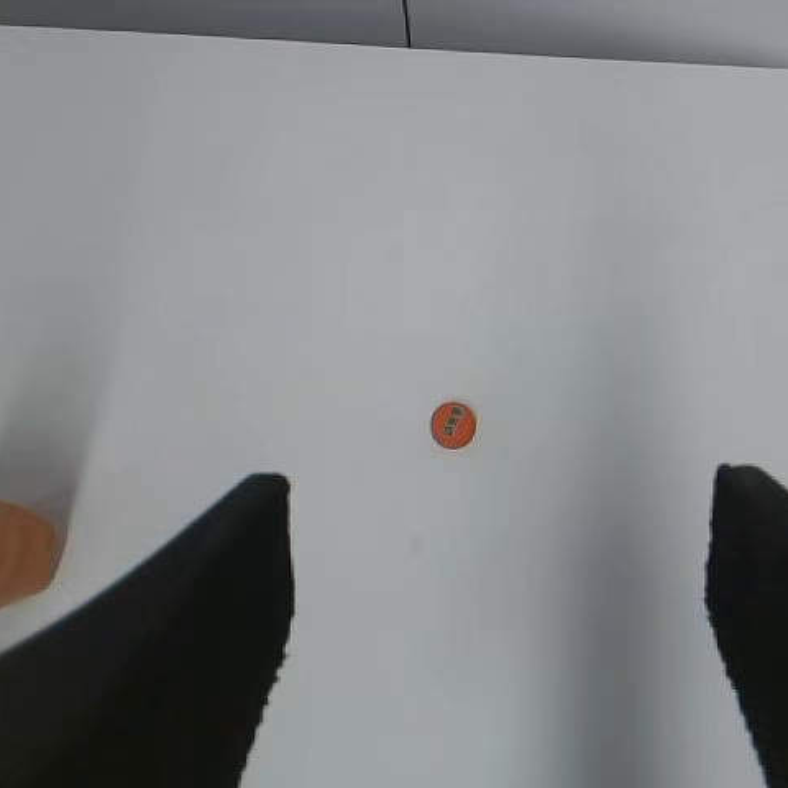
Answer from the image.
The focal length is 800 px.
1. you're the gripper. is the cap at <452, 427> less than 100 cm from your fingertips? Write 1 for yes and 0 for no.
1
